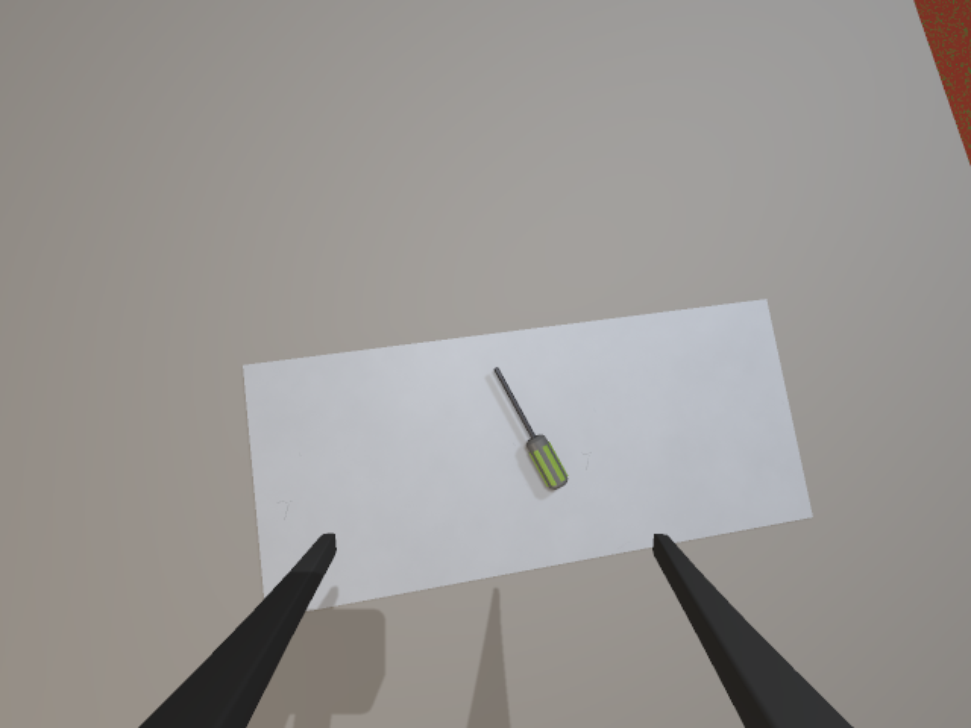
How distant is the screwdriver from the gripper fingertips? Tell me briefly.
299mm away.
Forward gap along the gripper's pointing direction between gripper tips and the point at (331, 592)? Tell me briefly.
238mm more.
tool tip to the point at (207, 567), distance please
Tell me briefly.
Something like 391mm.
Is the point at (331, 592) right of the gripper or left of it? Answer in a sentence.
The answer is left.
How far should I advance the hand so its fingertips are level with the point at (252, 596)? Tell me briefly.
232mm forward.
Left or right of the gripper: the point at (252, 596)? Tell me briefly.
Confirmed: left.
